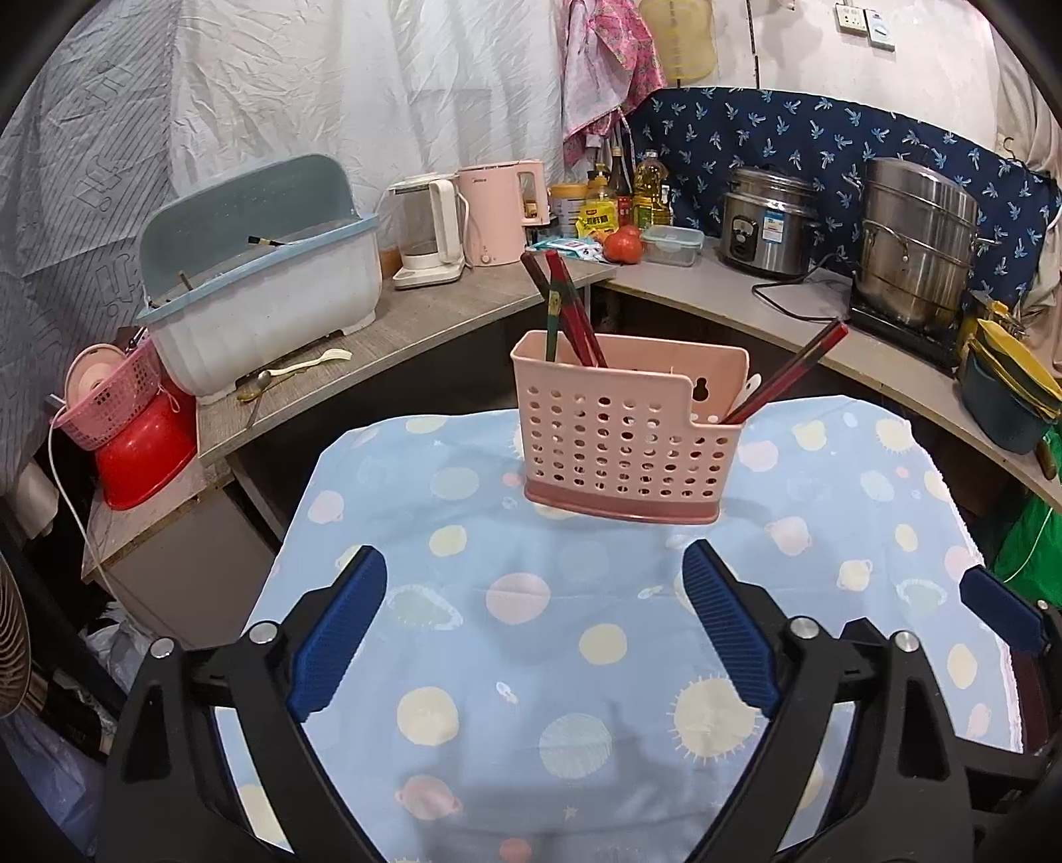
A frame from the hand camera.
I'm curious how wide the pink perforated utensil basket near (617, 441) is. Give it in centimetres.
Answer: 17.7
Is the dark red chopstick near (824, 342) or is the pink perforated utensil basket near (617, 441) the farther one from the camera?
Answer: pink perforated utensil basket
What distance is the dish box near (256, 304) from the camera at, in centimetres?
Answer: 45.6
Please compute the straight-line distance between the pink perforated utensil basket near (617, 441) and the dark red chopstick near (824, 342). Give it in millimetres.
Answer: 173
